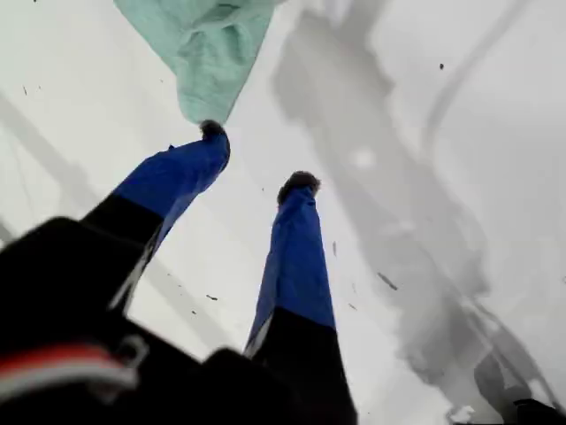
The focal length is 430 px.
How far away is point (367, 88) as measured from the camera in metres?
0.234

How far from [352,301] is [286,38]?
0.172 m

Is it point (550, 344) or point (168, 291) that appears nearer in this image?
point (550, 344)

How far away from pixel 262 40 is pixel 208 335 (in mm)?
249

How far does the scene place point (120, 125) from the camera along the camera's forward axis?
32.4 centimetres

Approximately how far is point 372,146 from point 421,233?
0.192 feet

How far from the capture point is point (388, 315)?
0.286m

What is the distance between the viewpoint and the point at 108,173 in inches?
13.82

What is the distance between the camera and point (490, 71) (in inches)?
8.16

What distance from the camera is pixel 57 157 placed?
37.0cm

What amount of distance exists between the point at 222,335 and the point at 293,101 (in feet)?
0.698

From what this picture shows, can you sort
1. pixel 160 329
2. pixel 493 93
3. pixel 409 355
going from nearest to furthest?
pixel 493 93 → pixel 409 355 → pixel 160 329

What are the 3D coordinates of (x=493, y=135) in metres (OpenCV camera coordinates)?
(0.106, -0.038, 0.217)

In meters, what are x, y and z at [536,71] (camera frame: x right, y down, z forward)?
(0.117, -0.064, 0.200)

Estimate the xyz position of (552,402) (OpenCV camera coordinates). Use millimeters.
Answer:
(162, 113, 261)

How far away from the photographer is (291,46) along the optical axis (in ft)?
0.799

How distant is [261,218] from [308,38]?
0.396ft

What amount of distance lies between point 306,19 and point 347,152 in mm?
76

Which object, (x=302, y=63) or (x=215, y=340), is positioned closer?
(x=302, y=63)

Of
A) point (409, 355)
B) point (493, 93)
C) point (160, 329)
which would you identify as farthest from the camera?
point (160, 329)

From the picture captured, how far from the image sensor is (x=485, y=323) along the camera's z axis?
25.9cm

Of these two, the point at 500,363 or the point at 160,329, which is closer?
the point at 500,363

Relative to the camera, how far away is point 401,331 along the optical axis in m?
0.287
